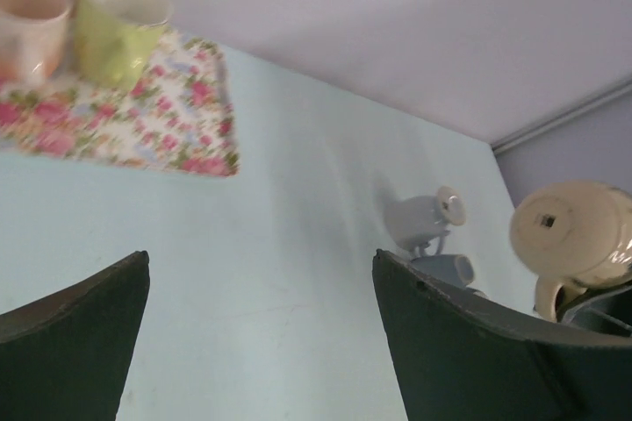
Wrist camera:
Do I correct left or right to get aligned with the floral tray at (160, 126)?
Left
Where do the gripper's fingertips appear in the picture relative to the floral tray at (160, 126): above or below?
Below
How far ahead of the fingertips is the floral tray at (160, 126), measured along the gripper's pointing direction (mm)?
286 millimeters
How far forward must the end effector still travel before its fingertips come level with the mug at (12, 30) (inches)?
9.3 inches
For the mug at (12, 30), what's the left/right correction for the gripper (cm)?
20.9 centimeters left
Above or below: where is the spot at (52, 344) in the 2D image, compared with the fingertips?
Below
